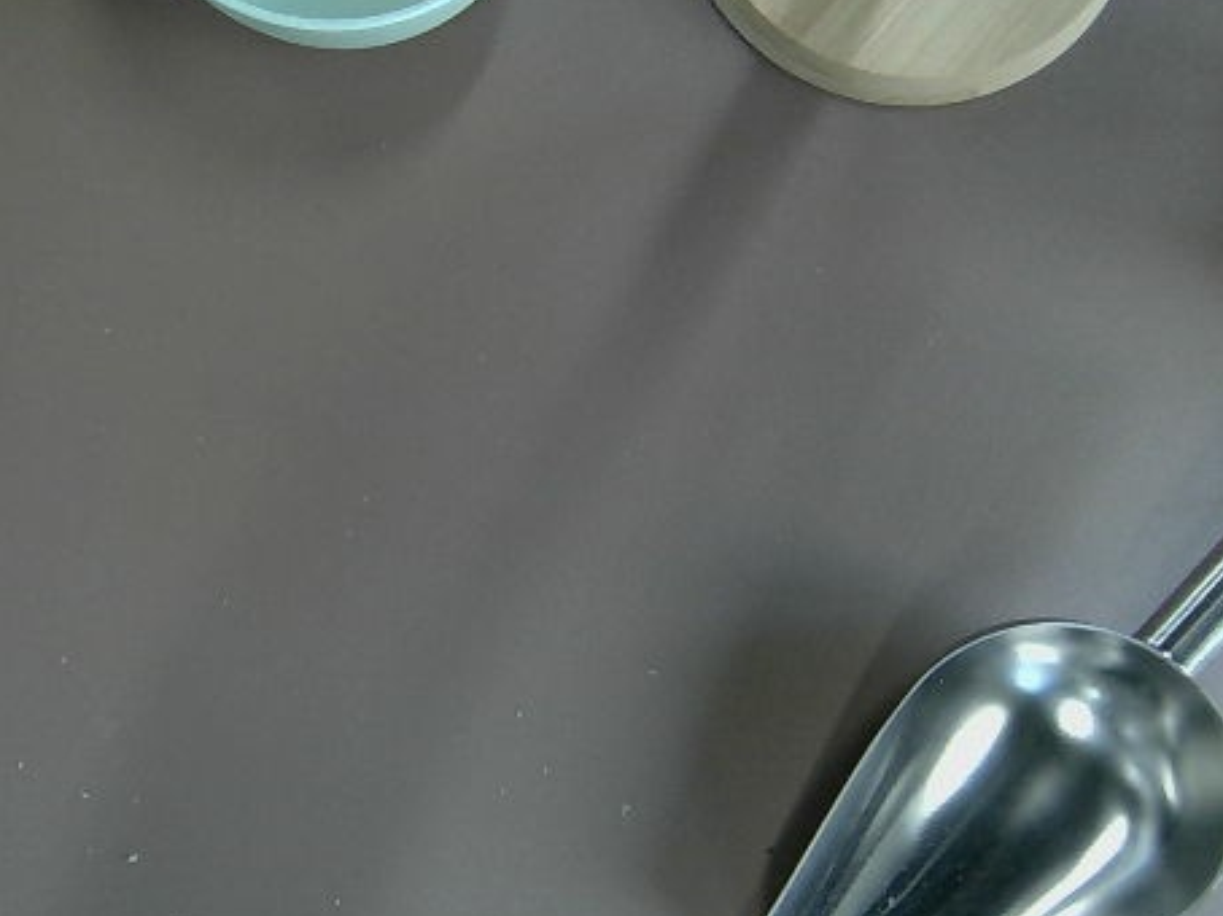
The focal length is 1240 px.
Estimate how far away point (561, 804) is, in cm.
38.7
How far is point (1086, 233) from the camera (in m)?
0.404
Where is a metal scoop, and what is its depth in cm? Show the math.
Location: (1038, 814)
Opposite edges: (999, 631), (1195, 902)
Size in the image = √((1195 − 999)² + (902 − 631)²) = 334 px
Real size ≈ 9.3 cm
Distance from the camera = focal length × real size / size in the image = 1240 × 9.3 / 334 = 34.5 cm
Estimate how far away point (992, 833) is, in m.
0.370
